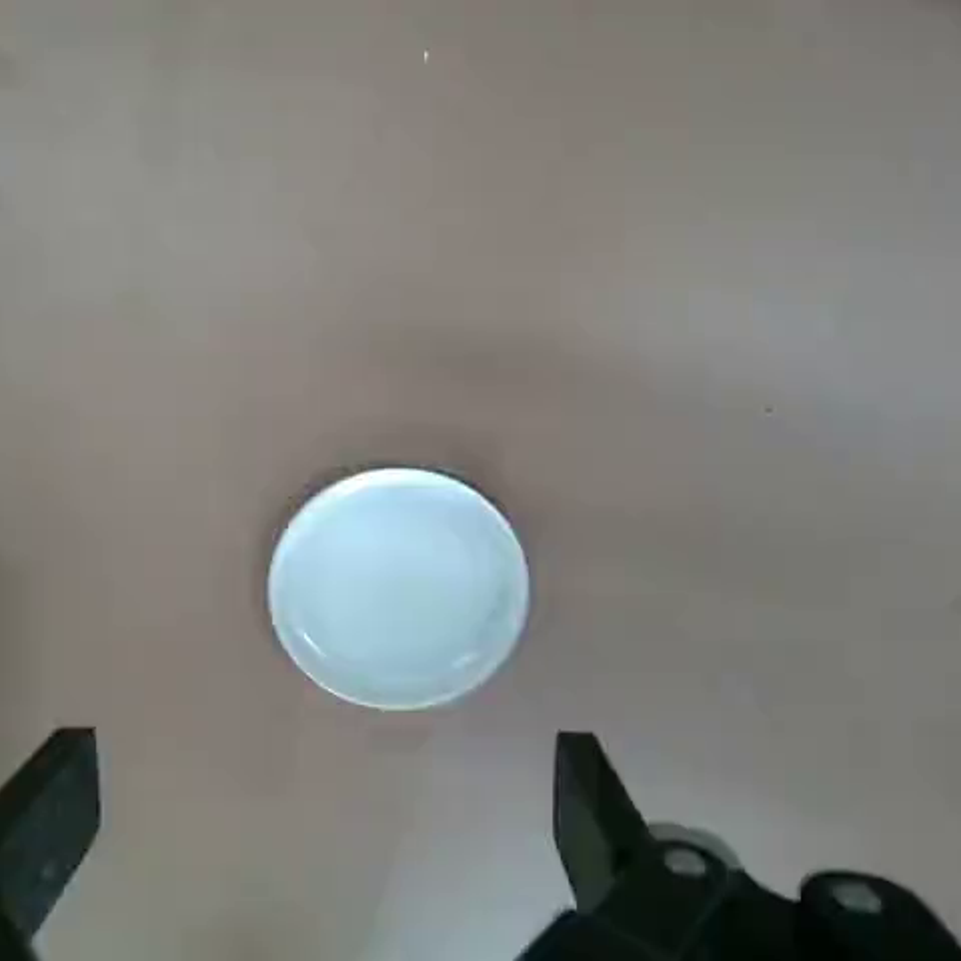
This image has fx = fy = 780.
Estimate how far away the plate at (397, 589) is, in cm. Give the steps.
True span ≈ 18.9 cm
Opposite edges: (269, 589), (529, 589)
Span in pixels = 529 - 269 = 260 px
Depth = focal length * true span / span in pixels = 780 * 18.9 / 260 = 56.7 cm
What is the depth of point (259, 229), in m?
0.513
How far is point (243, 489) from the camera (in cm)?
56.0
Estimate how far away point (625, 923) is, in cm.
8.4
